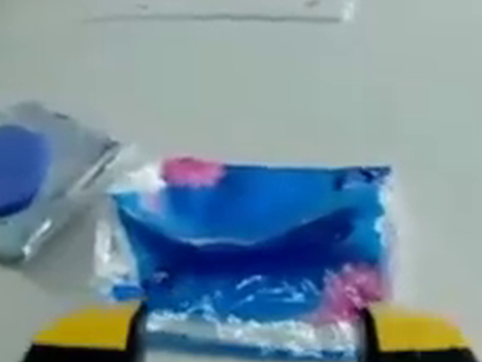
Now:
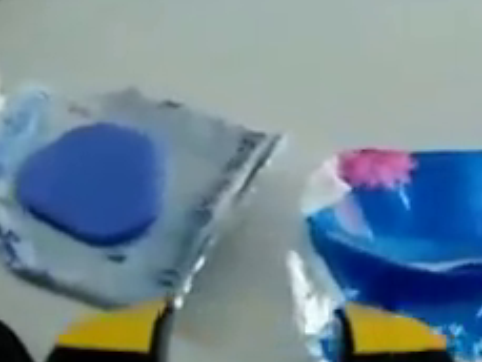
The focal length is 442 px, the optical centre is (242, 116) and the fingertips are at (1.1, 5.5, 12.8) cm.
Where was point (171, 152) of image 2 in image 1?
[55, 151]
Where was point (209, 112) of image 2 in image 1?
[87, 125]
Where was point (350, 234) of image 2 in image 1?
[145, 213]
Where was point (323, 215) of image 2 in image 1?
[128, 198]
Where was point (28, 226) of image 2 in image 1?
out of view
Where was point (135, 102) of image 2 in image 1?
[38, 112]
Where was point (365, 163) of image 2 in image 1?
[181, 168]
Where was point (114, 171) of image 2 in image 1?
[12, 161]
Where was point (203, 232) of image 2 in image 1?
[57, 206]
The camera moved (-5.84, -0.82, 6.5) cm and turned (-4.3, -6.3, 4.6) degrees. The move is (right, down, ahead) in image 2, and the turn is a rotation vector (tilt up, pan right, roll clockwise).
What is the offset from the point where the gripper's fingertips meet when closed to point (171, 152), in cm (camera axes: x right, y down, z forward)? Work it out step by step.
Same point in image 1: (55, 151)
Lens distortion: too large to triangulate
Depth ~ 23.3 cm
Right of the camera = (x - centre x) * depth / focal length = (171 - 242) * 23.3 / 442 = -3.7 cm
Down from the camera = (y - centre y) * depth / focal length = (152 - 116) * 23.3 / 442 = 1.9 cm
From the fingertips = (right, down, depth) - fingertips = (-3.7, 1.9, 23.3) - (1.1, 5.5, 12.8) = (-4.8, -3.6, 10.5) cm
Between the fingers? no
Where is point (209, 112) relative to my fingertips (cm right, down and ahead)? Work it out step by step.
Same point in image 1: (87, 125)
Lens distortion: too large to triangulate
Depth ~ 26.7 cm
Right of the camera = (x - centre x) * depth / focal length = (209 - 242) * 26.7 / 442 = -2.0 cm
Down from the camera = (y - centre y) * depth / focal length = (112 - 116) * 26.7 / 442 = -0.2 cm
From the fingertips = (right, down, depth) - fingertips = (-2.0, -0.2, 26.7) - (1.1, 5.5, 12.8) = (-3.1, -5.7, 13.9) cm
Between the fingers? no
